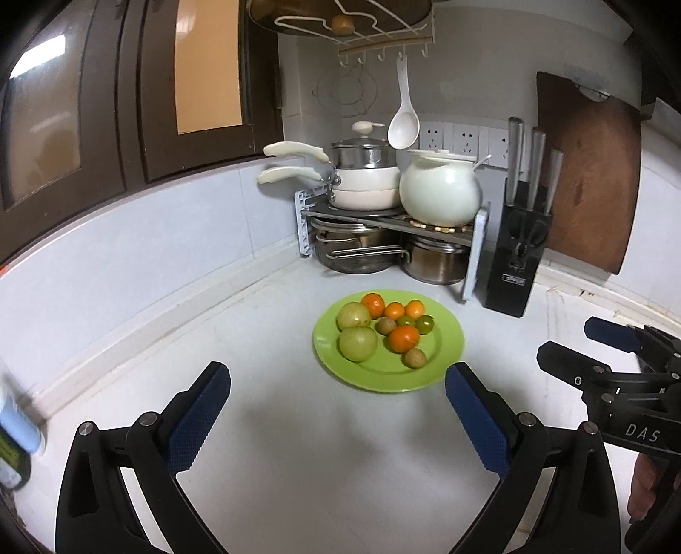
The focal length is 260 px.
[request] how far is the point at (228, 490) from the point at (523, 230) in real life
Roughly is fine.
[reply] 0.51 m
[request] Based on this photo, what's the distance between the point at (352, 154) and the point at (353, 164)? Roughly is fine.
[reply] 0.02 m
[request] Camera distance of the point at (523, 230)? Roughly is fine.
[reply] 0.32 m
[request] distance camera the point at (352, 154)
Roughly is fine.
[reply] 0.47 m
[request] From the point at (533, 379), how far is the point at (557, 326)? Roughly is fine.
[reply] 0.17 m
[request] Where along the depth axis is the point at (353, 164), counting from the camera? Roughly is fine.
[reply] 0.48 m
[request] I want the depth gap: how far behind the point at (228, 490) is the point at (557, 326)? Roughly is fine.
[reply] 0.17 m
